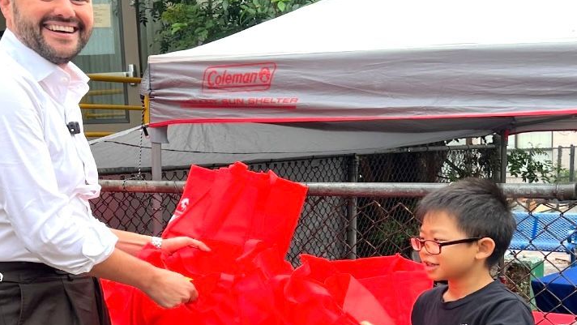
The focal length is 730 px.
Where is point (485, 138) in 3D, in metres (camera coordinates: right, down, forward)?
(2.75, -0.33, 10.34)

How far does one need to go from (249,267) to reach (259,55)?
1560 mm

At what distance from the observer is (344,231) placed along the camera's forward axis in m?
6.33

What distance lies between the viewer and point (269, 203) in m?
2.55

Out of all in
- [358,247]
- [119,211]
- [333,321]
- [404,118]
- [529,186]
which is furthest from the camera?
[358,247]

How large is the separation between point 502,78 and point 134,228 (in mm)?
3514

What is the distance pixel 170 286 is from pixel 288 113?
155 centimetres

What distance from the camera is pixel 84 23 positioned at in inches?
87.1

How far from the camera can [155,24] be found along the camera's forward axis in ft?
28.7

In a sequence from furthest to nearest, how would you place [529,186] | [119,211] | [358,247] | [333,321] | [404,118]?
[358,247]
[119,211]
[404,118]
[529,186]
[333,321]

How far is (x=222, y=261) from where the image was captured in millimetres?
2405

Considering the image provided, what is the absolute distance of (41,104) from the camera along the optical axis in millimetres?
2030

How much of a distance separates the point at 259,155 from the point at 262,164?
0.59 feet

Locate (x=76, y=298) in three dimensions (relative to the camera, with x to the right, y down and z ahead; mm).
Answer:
(-633, 407, 2166)

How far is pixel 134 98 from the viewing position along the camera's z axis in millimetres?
8275

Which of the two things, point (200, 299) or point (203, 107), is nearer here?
point (200, 299)

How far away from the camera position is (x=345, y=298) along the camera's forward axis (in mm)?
2093

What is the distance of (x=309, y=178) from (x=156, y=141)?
10.1 feet

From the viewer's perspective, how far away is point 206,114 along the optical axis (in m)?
3.86

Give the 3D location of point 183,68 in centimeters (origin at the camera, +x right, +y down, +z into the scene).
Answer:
(-56, -50, 388)

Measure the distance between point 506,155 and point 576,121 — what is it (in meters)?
2.20

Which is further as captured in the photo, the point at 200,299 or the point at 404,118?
the point at 404,118

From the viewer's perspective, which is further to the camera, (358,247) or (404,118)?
(358,247)
